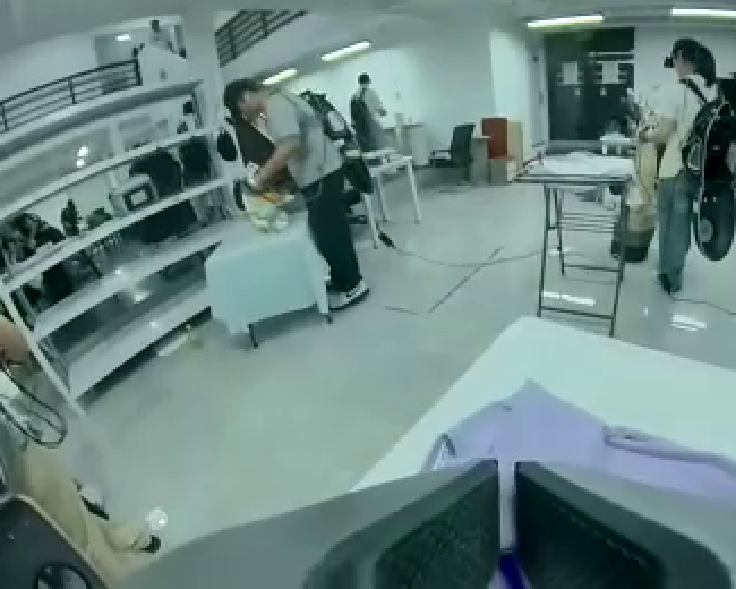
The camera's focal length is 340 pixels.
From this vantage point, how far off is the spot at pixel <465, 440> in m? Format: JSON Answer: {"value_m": 0.43}
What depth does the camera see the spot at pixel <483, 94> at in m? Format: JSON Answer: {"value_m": 4.69}
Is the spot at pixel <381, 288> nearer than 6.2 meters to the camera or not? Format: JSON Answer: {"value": true}
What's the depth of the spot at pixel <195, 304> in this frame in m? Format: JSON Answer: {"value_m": 2.93}
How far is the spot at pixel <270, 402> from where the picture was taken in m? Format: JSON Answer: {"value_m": 1.93}
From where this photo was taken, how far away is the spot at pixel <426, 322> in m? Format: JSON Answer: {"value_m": 2.17}
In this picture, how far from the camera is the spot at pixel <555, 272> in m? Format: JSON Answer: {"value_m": 2.23}
